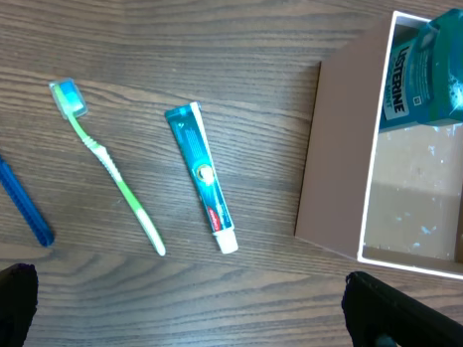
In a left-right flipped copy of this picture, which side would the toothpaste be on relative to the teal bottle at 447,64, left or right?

right

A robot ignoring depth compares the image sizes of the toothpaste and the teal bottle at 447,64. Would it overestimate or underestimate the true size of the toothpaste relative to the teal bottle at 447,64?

underestimate

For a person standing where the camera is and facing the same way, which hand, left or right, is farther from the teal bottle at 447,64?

left

